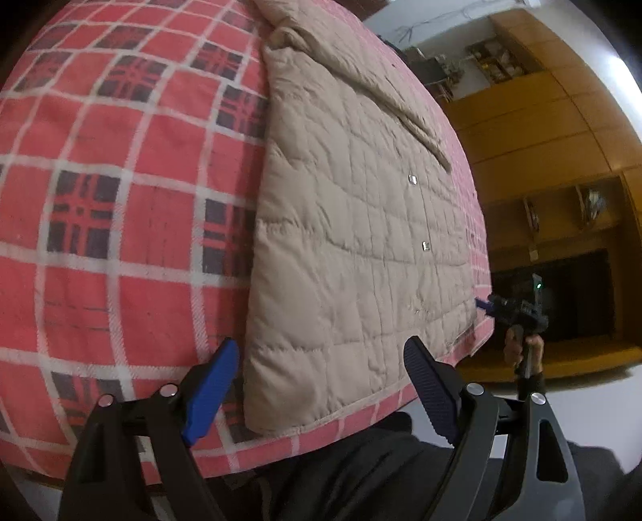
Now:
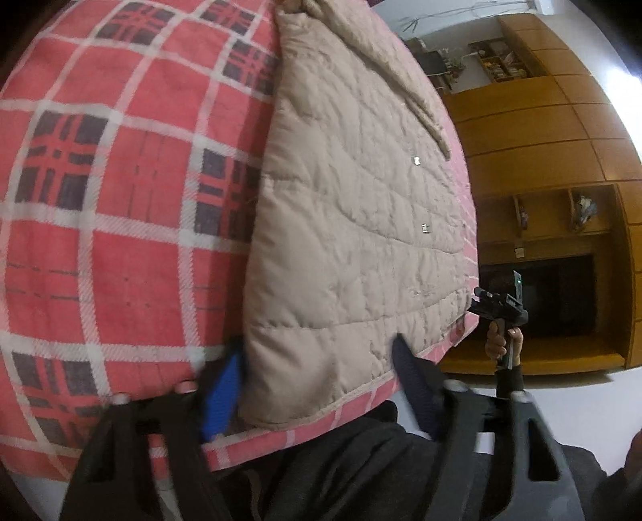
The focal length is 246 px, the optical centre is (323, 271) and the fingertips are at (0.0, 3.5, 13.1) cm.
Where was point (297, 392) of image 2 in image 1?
[294, 405]
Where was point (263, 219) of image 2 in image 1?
[259, 259]
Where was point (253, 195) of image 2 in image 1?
[250, 238]
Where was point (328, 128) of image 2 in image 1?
[316, 168]
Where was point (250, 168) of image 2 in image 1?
[248, 211]
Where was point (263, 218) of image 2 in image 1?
[258, 258]
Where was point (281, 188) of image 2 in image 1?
[273, 230]
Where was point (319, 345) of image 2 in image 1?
[312, 364]
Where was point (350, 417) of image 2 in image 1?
[355, 428]
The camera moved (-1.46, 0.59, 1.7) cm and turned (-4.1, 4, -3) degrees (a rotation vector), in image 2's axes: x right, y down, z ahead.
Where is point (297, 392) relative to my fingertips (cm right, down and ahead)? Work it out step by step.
In image 1: (294, 405)
Lens distortion: significant, but it mostly cancels in the depth
Without the rotation = (294, 405) rotated by (4.1, -4, 3) degrees = (271, 382)
Parallax in x = 271 - 297 = -26 px
Pixels from centre = 271 - 323 = -52 px
Depth = (focal length * move right - pixels from centre * move ahead) / parallax = (246 * (-1.46) - (-52) * 1.7) / (-26) = (-359.16 - (-88.4)) / (-26) = -270.76 / (-26) = 10.4 cm
Right of the camera ~ -1.2 cm
Down from the camera ~ 5.7 cm
Offset = (right, down, depth) - fingertips = (-1.2, 5.7, 10.4) - (0.0, 3.5, 13.1) = (-1.2, 2.2, -2.7) cm
Is that point where the fingertips would close? maybe
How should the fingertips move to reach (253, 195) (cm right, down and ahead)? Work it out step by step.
In image 1: (250, 238)
Lens distortion: too large to triangulate
Estimated depth ~ 12.1 cm
Right of the camera ~ -3.6 cm
Down from the camera ~ -4.0 cm
Offset = (right, down, depth) - fingertips = (-3.6, -4.0, 12.1) - (0.0, 3.5, 13.1) = (-3.6, -7.5, -1.0) cm
Is that point where the fingertips would close? no
